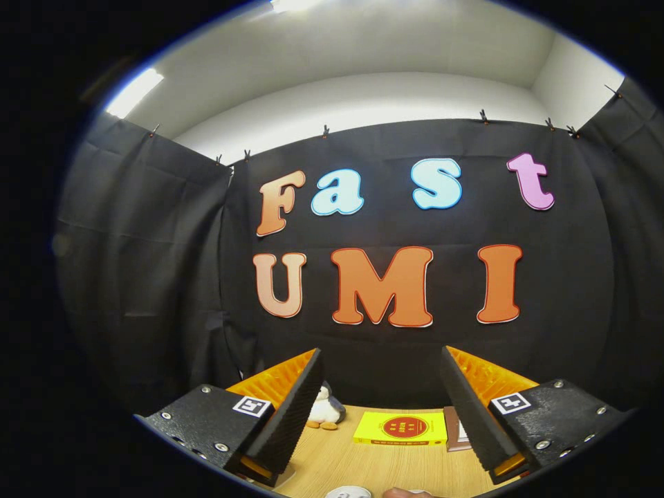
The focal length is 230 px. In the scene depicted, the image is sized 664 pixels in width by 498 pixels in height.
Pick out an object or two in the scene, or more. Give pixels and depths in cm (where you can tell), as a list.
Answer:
- wooden table (374, 467)
- small penguin toy (326, 409): 49.7 cm
- yellow book (400, 428)

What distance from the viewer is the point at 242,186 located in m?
1.264

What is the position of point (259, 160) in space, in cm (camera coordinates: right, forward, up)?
(-47.3, 125.6, 61.1)

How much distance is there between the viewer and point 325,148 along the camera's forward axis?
101.5cm

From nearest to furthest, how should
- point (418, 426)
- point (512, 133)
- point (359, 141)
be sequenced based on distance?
1. point (418, 426)
2. point (512, 133)
3. point (359, 141)

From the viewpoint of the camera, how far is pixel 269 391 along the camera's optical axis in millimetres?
88

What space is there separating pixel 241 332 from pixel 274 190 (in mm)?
832

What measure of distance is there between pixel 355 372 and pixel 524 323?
615 millimetres

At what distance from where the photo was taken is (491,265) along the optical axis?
1.872ft

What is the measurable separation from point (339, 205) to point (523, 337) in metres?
0.865

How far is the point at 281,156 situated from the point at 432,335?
1.211 metres

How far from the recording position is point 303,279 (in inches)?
34.84

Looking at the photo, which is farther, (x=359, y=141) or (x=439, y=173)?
(x=359, y=141)

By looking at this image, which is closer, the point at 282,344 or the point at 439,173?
the point at 439,173

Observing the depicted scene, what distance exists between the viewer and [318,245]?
88.4cm

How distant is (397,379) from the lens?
62.6 centimetres

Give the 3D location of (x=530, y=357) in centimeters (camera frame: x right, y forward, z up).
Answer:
(61.2, 43.5, -41.0)

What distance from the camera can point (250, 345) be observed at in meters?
1.007
